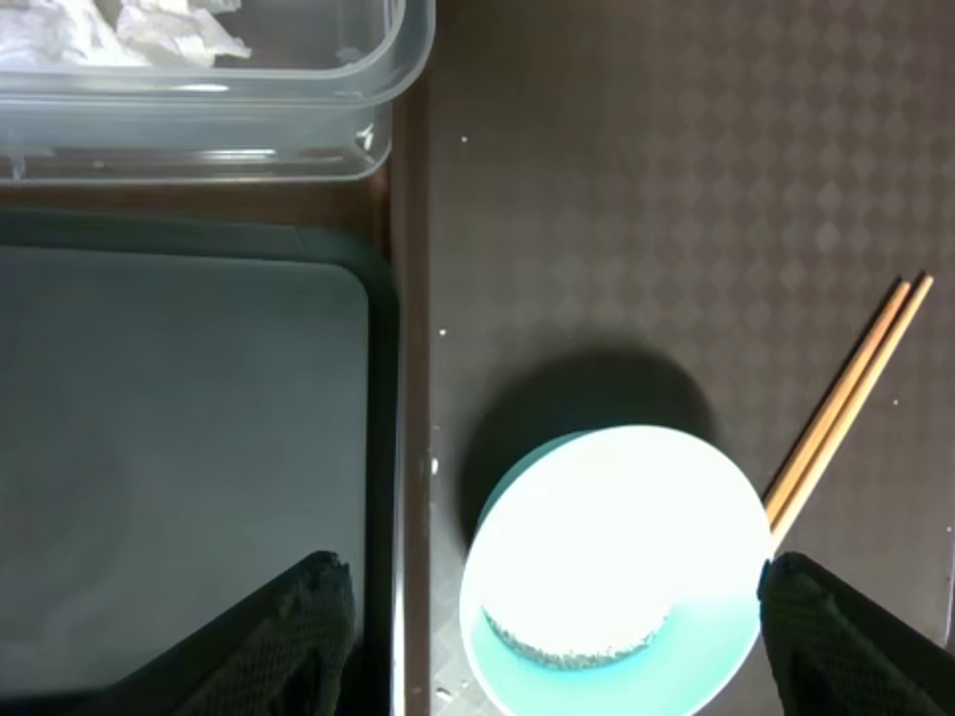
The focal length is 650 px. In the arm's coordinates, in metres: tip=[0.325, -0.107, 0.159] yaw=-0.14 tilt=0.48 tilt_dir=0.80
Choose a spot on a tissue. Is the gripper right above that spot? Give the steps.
Tissue: at (110, 32)
Going straight down, the gripper lands at: (425, 415)
Error right in the picture ~ -0.091 m
Error up in the picture ~ 0.117 m
Picture right, in the arm's axes = (cos(yaw), sin(yaw)) = (cos(-0.14), sin(-0.14)) = (0.990, -0.140)
Picture up, in the arm's axes = (-sin(yaw), cos(yaw)) = (0.140, 0.990)
Move = error right * picture right + error up * picture up = -0.091 * (0.990, -0.140) + 0.117 * (0.140, 0.990) = (-0.074, 0.129) m
Goal = tip + move = (0.325, -0.107) + (-0.074, 0.129) = (0.251, 0.022) m
Length of the move = sqrt((-0.074)**2 + 0.129**2) = 0.149 m
Lined up (within 0.02 m)? 0.149 >= 0.02, so no
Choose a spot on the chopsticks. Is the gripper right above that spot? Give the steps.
Chopsticks: at (848, 398)
Going straight down, the gripper lands at: (425, 415)
Error right in the picture ~ 0.198 m
Error up in the picture ~ 0.002 m
Picture right, in the arm's axes = (cos(yaw), sin(yaw)) = (cos(-0.14), sin(-0.14)) = (0.990, -0.140)
Picture up, in the arm's axes = (-sin(yaw), cos(yaw)) = (0.140, 0.990)
Move = error right * picture right + error up * picture up = 0.198 * (0.990, -0.140) + 0.002 * (0.140, 0.990) = (0.196, -0.026) m
Goal = tip + move = (0.325, -0.107) + (0.196, -0.026) = (0.521, -0.133) m
Length of the move = sqrt(0.196**2 + (-0.026)**2) = 0.198 m
Lined up (within 0.02 m)? 0.198 >= 0.02, so no
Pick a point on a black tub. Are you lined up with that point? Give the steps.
Black tub: at (132, 458)
Going straight down, the gripper lands at: (425, 415)
Error right in the picture ~ -0.102 m
Error up in the picture ~ -0.012 m
Picture right, in the arm's axes = (cos(yaw), sin(yaw)) = (cos(-0.14), sin(-0.14)) = (0.990, -0.140)
Picture up, in the arm's axes = (-sin(yaw), cos(yaw)) = (0.140, 0.990)
Move = error right * picture right + error up * picture up = -0.102 * (0.990, -0.140) + (-0.012) * (0.140, 0.990) = (-0.103, 0.002) m
Goal = tip + move = (0.325, -0.107) + (-0.103, 0.002) = (0.222, -0.105) m
Length of the move = sqrt((-0.103)**2 + 0.002**2) = 0.103 m
Lined up (within 0.02 m)? 0.103 >= 0.02, so no
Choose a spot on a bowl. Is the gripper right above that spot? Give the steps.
Bowl: at (609, 547)
Going straight down, the gripper lands at: (425, 415)
Error right in the picture ~ 0.076 m
Error up in the picture ~ -0.058 m
Picture right, in the arm's axes = (cos(yaw), sin(yaw)) = (cos(-0.14), sin(-0.14)) = (0.990, -0.140)
Picture up, in the arm's axes = (-sin(yaw), cos(yaw)) = (0.140, 0.990)
Move = error right * picture right + error up * picture up = 0.076 * (0.990, -0.140) + (-0.058) * (0.140, 0.990) = (0.067, -0.068) m
Goal = tip + move = (0.325, -0.107) + (0.067, -0.068) = (0.392, -0.175) m
Length of the move = sqrt(0.067**2 + (-0.068)**2) = 0.095 m
Lined up (within 0.02 m)? 0.095 >= 0.02, so no
